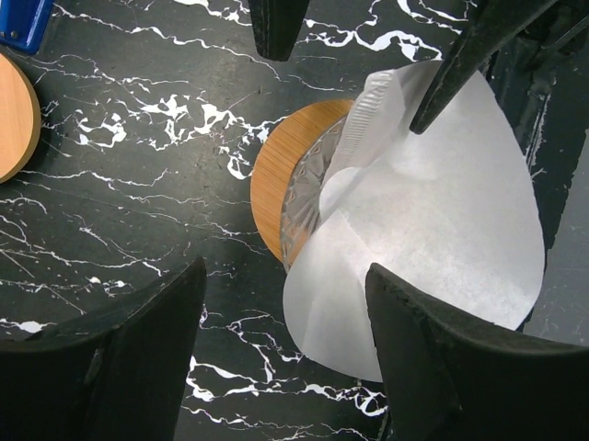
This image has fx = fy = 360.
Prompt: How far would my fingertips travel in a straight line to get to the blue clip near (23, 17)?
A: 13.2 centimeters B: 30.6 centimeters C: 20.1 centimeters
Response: B

